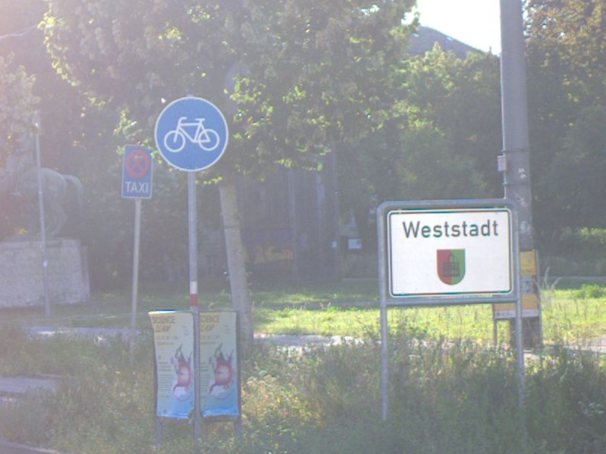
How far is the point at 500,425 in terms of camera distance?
17.7 meters

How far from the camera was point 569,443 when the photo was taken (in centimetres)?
1839

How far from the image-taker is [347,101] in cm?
2814

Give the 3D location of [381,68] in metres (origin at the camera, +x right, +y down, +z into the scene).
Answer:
(0.84, -1.70, 28.09)

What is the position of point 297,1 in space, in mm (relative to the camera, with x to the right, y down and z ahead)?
(-59, -2422, 28281)

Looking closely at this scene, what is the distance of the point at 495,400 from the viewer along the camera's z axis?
19.8 m

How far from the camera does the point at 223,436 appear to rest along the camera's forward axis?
66.8ft

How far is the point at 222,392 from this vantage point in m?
20.6

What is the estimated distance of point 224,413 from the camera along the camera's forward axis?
20.7 metres

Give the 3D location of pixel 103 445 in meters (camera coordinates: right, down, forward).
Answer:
(-1.71, 1.86, 22.19)

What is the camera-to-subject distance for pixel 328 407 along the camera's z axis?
22.2m

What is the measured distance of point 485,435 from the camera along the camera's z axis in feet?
57.5
